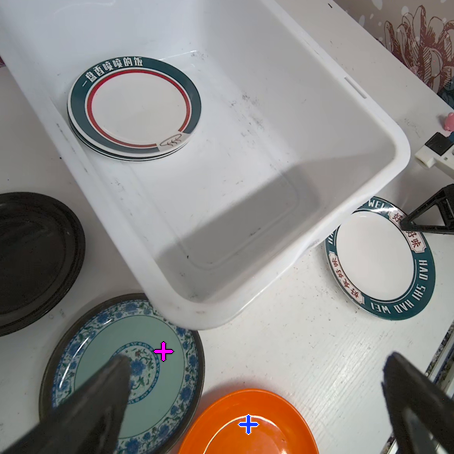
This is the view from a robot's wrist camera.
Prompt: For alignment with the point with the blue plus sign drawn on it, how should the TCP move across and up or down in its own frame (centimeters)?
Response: Left: 0.6cm, down: 22.3cm.

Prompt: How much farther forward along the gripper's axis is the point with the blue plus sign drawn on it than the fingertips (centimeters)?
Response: 9.5cm.

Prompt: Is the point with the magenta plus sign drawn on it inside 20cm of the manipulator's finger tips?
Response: No.

